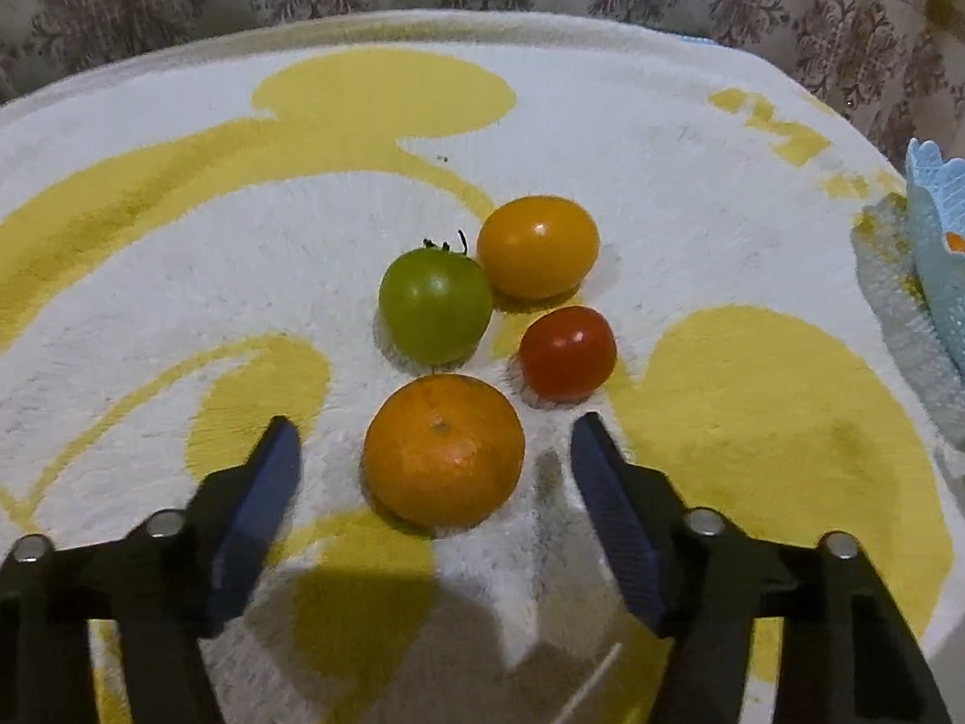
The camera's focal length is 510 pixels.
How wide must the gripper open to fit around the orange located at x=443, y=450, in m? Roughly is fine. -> 0.04
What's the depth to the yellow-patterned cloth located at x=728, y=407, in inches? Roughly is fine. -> 6
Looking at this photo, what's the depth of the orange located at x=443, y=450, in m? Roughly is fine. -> 0.11
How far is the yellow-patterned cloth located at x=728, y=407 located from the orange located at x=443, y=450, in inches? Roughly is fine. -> 4
